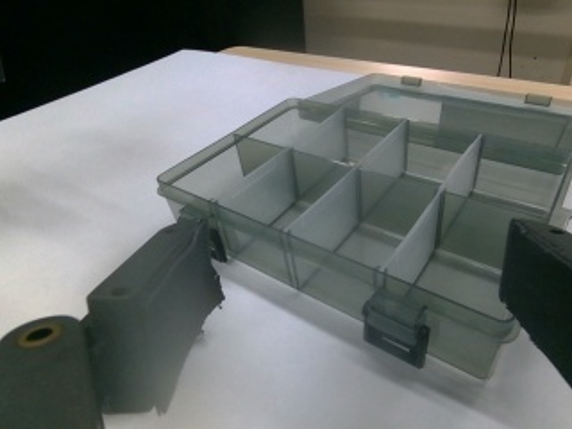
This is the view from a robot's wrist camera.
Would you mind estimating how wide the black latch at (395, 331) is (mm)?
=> About 28 millimetres
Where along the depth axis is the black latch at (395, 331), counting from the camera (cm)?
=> About 15.1 centimetres
